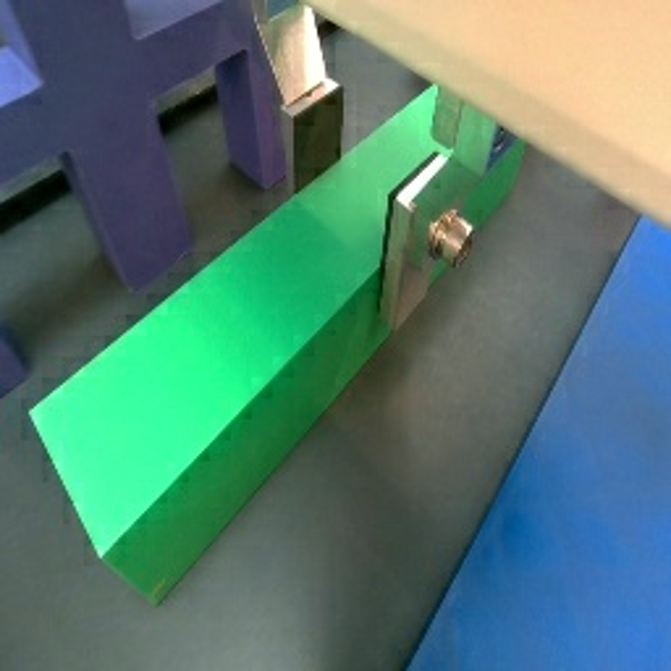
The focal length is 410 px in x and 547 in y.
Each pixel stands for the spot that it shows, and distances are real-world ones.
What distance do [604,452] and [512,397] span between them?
5.1 centimetres

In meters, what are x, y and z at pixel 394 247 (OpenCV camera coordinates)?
(0.018, -0.019, 0.112)

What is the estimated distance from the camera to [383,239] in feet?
0.38

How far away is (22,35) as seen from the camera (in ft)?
0.36

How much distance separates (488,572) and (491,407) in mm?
67

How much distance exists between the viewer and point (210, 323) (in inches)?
4.37

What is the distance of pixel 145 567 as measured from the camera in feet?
0.32

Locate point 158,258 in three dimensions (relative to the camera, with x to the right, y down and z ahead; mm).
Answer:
(-71, -25, 171)

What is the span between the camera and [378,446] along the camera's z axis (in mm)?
135

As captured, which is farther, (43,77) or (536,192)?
(536,192)

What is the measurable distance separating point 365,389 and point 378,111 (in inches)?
5.66

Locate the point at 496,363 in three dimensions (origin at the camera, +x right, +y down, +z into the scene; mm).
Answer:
(62, 7, 151)

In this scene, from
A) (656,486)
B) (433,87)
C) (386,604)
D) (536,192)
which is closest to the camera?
(656,486)

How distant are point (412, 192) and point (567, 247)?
114 mm

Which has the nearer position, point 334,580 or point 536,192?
point 334,580

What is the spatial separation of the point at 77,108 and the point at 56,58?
0.01m

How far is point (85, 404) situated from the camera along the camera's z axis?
0.10m

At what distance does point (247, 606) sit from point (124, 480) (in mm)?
45

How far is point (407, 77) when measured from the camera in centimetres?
25.4

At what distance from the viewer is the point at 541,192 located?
0.652ft

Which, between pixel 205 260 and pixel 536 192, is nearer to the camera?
pixel 205 260

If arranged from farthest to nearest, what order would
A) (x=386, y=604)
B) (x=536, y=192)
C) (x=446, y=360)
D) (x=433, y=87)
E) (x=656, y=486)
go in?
(x=536, y=192) → (x=433, y=87) → (x=446, y=360) → (x=386, y=604) → (x=656, y=486)

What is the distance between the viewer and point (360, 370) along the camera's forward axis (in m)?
0.15
